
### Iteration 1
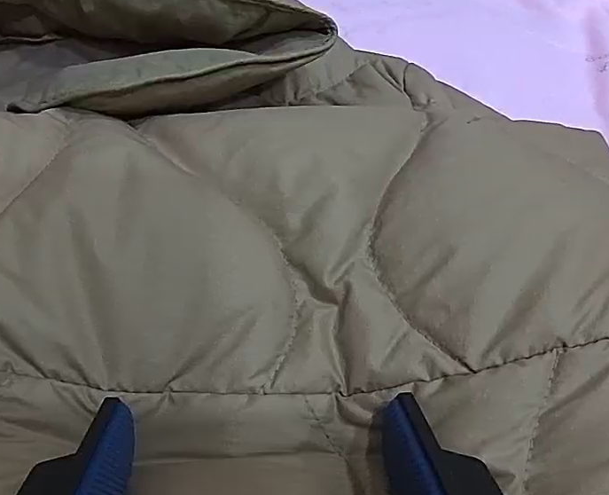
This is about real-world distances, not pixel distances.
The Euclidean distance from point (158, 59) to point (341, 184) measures 8.2cm.

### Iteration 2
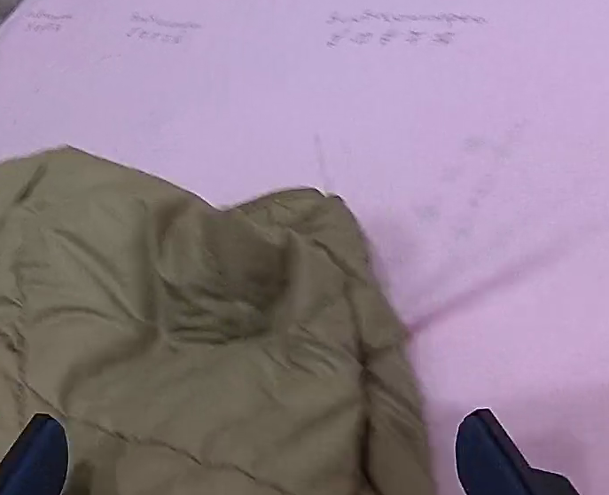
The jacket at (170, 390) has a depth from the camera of 14.0cm.
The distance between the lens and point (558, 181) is 18.9cm.
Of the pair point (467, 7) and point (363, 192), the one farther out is point (467, 7).
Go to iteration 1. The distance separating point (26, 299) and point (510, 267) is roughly 12.3cm.
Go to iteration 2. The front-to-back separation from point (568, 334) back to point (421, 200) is 5.5cm.
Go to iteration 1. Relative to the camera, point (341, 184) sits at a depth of 15.8cm.
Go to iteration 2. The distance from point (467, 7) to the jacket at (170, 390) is 24.8cm.
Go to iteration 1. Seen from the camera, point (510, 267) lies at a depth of 13.7cm.
